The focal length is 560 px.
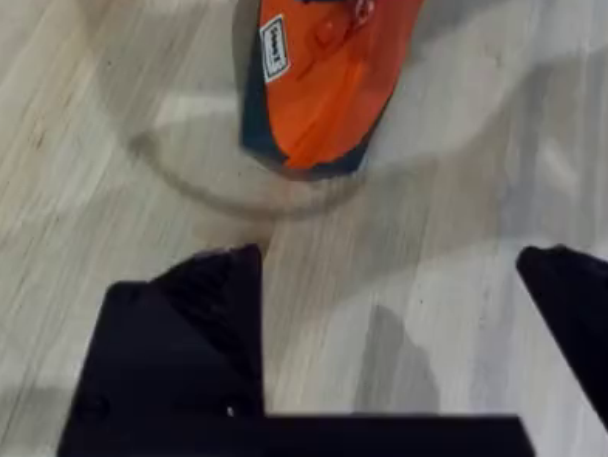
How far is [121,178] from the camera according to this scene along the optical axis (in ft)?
1.05

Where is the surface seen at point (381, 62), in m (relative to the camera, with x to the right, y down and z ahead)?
(0.043, -0.093, 0.318)

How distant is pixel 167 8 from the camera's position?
36.6 centimetres

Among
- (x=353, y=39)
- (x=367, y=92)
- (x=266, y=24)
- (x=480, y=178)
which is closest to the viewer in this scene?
(x=353, y=39)

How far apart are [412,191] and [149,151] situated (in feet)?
0.55

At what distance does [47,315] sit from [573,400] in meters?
0.31

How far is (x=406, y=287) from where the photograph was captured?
0.35 meters

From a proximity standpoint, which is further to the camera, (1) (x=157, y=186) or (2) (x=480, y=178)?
(2) (x=480, y=178)

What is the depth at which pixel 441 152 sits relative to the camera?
0.39 m

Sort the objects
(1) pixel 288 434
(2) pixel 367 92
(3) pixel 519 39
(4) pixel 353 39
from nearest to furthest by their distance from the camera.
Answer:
(1) pixel 288 434
(4) pixel 353 39
(2) pixel 367 92
(3) pixel 519 39

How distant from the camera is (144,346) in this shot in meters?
0.12

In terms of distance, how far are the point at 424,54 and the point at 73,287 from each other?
286mm

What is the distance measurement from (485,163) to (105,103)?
252 millimetres

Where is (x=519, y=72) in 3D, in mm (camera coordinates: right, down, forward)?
(159, -116, 427)

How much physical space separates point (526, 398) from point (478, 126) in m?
0.18

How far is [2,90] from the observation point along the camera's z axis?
31.9cm

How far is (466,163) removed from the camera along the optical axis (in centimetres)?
38.8

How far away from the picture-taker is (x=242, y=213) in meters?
0.33

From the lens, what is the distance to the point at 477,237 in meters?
0.37

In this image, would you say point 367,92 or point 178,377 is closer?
point 178,377

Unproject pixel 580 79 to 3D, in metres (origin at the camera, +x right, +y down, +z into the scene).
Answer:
(0.209, -0.113, 0.441)

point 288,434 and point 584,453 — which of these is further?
point 584,453

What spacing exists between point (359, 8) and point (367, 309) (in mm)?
166
